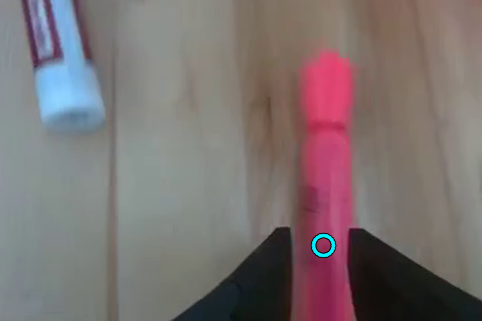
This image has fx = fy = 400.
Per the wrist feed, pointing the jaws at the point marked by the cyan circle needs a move down.
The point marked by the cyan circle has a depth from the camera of 13 centimetres.
